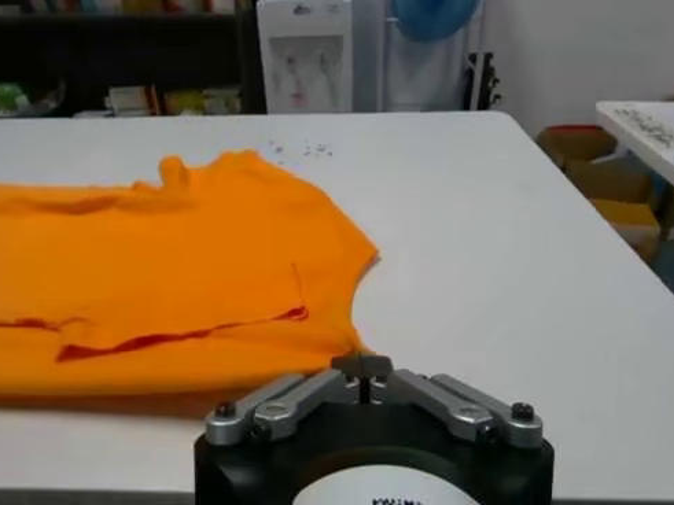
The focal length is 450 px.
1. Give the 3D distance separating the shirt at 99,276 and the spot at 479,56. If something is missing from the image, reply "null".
The spot at 479,56 lies at a distance from the shirt at 99,276 of about 1515 mm.
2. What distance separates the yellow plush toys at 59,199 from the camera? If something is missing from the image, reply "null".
null
